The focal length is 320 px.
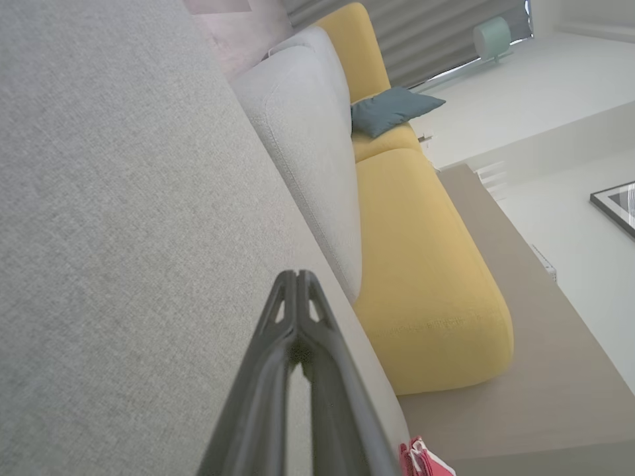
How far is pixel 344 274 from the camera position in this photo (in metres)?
0.778

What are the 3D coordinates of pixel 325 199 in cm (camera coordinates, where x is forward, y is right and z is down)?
(72.8, 1.8, -8.6)

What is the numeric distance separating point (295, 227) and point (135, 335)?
10.70 inches

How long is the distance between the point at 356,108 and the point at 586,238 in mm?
1377

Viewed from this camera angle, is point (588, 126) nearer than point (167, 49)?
No

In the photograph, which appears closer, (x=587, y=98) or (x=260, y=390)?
(x=260, y=390)

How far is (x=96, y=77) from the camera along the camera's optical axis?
0.185 metres

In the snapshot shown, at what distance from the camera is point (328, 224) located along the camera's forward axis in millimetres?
723

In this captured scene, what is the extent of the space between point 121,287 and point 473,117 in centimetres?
265.4

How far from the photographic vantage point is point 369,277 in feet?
3.187

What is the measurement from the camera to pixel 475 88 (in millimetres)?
2814

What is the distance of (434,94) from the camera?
3.147 meters

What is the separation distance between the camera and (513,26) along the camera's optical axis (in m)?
3.266

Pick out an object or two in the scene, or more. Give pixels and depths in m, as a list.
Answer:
- garment (421, 459): 0.482 m

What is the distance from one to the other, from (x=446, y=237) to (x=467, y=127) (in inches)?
63.16

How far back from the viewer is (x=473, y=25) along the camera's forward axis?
3264mm

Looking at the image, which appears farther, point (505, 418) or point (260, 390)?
point (505, 418)

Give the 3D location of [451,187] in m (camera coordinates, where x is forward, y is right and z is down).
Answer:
(1.789, 0.715, -0.269)
